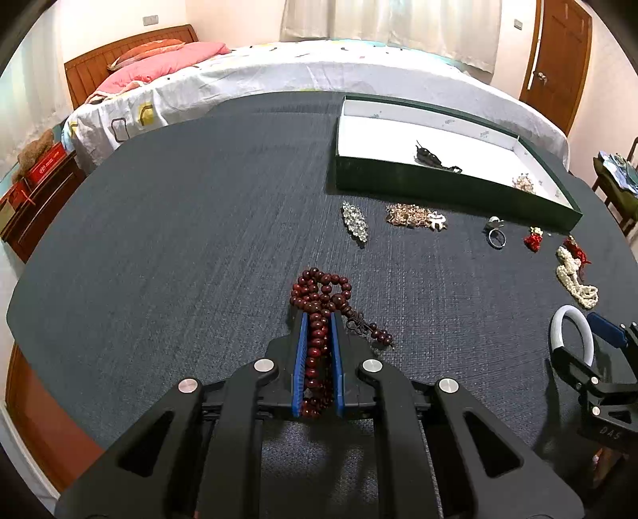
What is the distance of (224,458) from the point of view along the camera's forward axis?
0.123 feet

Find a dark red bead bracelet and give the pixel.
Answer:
(319, 291)

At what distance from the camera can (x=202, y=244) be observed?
0.176m

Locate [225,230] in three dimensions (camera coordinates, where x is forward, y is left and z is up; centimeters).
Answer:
(18.4, 7.4, 2.2)

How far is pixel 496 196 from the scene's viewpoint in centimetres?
18.7

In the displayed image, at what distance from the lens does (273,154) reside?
0.256 metres

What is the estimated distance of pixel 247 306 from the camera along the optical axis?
14.6 cm

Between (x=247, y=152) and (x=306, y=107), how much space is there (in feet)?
0.662

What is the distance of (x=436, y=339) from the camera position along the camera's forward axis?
0.131 m

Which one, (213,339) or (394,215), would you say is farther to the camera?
(394,215)

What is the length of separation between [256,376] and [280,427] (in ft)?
0.198

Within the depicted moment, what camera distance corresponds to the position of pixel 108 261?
0.542 ft

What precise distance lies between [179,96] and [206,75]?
4.26 inches

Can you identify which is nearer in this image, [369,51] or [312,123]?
[312,123]

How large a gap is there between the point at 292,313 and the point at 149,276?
118mm

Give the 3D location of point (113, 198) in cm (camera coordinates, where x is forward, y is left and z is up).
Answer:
(22.5, 26.3, 7.6)

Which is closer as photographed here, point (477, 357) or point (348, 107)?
point (477, 357)

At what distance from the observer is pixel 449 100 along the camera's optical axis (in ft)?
1.485
